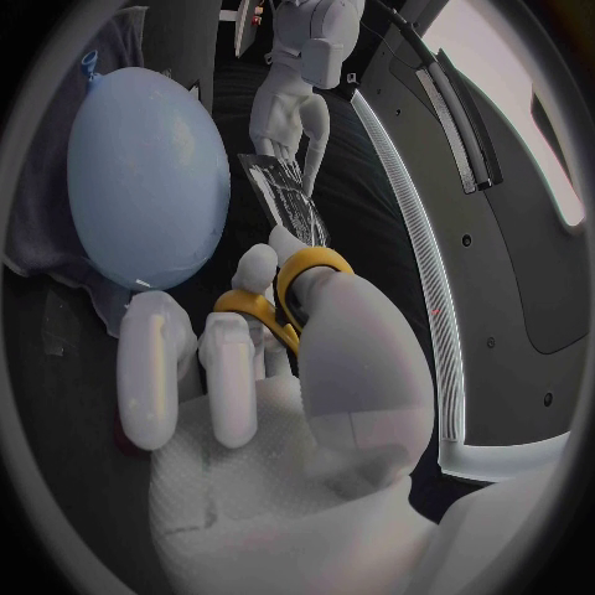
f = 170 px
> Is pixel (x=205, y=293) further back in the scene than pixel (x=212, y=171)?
Yes.
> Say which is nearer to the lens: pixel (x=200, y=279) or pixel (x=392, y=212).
Pixel (x=200, y=279).
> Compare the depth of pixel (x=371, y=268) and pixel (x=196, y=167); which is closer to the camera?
Pixel (x=196, y=167).
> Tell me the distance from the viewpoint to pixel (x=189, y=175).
0.100 m.
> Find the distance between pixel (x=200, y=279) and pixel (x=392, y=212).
1.571 m.
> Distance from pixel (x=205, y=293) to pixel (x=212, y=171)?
0.570 m.
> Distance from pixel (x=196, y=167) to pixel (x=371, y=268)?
1.072 m.
